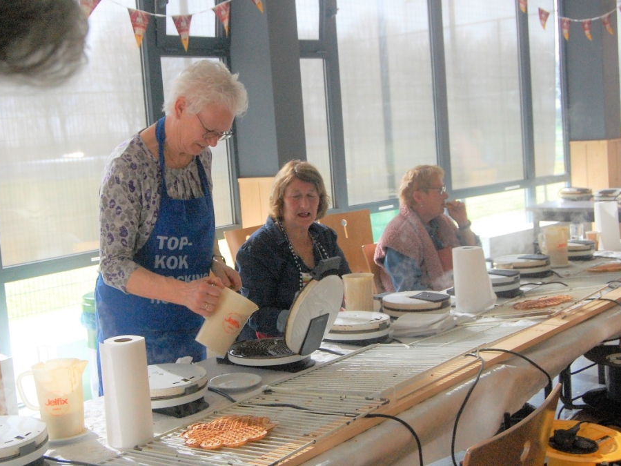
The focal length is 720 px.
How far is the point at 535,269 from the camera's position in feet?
9.17

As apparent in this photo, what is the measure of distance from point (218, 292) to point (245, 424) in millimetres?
416

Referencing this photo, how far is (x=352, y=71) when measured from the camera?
17.6 ft

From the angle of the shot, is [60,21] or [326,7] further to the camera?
[326,7]

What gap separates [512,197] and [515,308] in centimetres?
498

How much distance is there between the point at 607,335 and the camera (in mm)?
2208

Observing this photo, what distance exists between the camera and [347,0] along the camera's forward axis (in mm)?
5317

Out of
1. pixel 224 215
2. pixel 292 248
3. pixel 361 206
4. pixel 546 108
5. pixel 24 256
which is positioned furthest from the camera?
pixel 546 108

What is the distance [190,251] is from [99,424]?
67cm

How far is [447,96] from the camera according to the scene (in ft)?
20.4

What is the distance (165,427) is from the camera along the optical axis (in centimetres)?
139

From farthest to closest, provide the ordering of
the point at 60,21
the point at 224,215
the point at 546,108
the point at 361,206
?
the point at 546,108 > the point at 361,206 > the point at 224,215 > the point at 60,21

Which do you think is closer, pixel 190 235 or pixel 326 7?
pixel 190 235

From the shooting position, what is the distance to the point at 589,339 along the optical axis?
2.10 meters

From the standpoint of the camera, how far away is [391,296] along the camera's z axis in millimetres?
2301

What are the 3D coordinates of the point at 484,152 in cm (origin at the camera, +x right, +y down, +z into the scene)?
(159, -74, 666)

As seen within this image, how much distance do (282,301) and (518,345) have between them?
90 centimetres

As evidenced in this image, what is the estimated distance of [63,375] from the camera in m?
1.33

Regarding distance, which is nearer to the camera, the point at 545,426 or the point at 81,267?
the point at 545,426

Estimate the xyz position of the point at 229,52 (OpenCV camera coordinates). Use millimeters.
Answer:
(-516, -1149, 4563)

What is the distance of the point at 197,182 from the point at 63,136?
6.26 feet

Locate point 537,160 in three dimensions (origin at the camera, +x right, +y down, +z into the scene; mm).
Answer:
(2295, -732, 7361)

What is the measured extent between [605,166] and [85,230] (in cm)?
550
